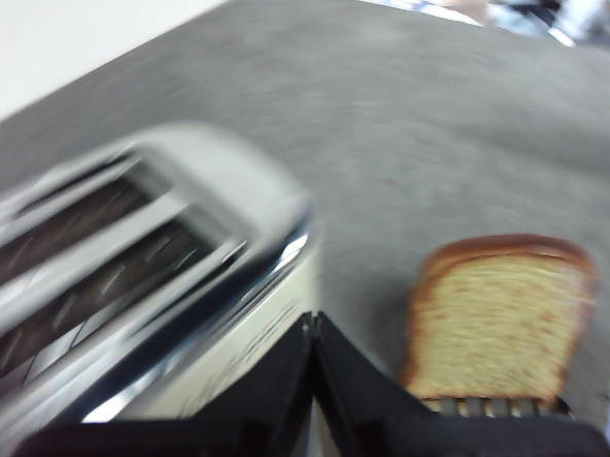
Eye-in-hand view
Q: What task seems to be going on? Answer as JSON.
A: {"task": "moving a slice of bread, probably to or from the toaster"}
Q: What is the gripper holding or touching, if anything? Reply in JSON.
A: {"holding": "slice of bread"}
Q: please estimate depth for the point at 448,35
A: about 0.783 meters
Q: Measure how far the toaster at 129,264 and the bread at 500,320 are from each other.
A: about 0.227 meters
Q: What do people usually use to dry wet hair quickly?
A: A hair dryer
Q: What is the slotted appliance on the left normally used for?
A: Browning slices of bread
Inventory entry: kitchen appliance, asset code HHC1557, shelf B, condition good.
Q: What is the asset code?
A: The asset code is HHC1557.
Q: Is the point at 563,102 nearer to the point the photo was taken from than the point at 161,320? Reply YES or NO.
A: NO
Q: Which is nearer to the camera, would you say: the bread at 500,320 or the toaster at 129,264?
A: the toaster
